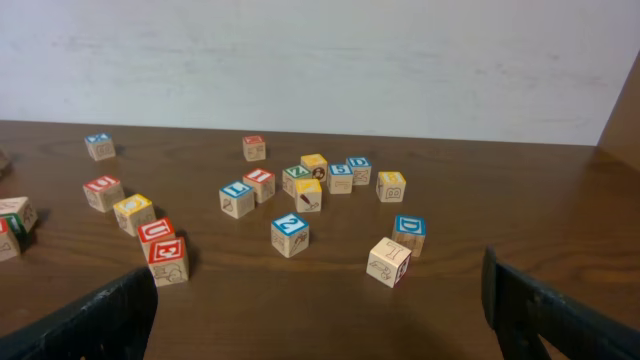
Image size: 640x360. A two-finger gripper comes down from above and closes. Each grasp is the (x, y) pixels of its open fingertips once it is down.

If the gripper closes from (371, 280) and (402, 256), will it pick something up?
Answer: Yes

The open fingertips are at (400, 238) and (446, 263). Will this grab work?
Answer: No

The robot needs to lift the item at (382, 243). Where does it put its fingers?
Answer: [[365, 255], [412, 282]]

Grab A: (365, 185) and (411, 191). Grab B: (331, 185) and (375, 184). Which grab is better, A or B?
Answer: A

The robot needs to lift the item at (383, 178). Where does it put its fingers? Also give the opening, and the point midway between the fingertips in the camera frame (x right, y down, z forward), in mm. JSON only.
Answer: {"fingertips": [[367, 194], [411, 192]], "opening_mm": 64, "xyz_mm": [99, 20, 440]}

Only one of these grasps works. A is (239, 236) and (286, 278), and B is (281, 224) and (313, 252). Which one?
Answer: B

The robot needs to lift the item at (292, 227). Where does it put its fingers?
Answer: [[267, 225], [315, 258]]

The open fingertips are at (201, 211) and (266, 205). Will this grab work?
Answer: No

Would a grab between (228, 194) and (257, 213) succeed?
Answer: Yes

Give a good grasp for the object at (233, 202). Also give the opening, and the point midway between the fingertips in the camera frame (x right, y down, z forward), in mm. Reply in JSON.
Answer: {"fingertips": [[216, 197], [256, 216]], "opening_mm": 67, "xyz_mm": [-99, 34, 398]}

